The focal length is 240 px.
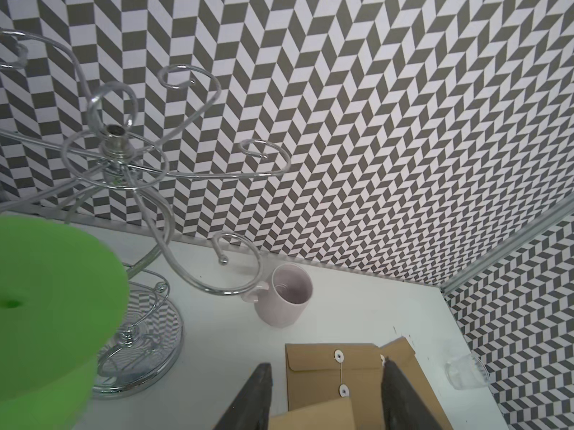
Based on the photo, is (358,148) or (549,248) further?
(549,248)

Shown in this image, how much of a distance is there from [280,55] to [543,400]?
99.9 centimetres

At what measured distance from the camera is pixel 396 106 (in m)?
0.405

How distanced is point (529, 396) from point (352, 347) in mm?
565

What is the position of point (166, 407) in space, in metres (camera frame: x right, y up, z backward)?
(-0.176, -0.267, -0.361)

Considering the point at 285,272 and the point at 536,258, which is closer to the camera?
the point at 285,272

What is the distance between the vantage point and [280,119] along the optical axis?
0.422 meters

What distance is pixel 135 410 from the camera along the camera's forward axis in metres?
0.348

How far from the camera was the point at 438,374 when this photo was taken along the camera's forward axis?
58.0 cm

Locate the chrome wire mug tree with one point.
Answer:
(117, 156)

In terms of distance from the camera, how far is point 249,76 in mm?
379

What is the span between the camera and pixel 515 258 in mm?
668

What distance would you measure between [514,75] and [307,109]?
343 millimetres

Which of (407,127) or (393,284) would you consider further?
(393,284)

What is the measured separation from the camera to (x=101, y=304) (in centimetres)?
13.5

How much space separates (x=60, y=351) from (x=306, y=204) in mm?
464

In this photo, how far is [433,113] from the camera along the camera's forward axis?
1.351 ft

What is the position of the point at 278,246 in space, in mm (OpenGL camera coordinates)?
(-15, -82, -636)

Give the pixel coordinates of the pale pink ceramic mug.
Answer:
(287, 297)
